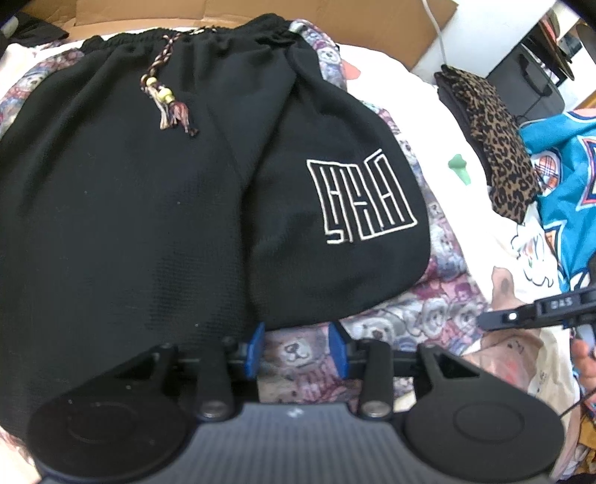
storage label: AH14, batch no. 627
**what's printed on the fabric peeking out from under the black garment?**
it has a busy print of fluffy animal faces in pinks, purples and greys.

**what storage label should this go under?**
AH14

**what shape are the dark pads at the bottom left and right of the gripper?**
roughly round discs

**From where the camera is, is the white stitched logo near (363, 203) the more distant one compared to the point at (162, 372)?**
yep

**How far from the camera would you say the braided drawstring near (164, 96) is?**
About 18.2 centimeters from the camera.

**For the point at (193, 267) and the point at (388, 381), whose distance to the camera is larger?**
I think the point at (193, 267).

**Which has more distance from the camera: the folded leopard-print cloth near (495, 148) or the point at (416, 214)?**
The more distant is the folded leopard-print cloth near (495, 148).

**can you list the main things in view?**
there's a black garment with a cord, fabric with an animal print, a leopard-print cloth, a bright blue patterned cloth, some cardboard, and part of another gripper with a hand near it.

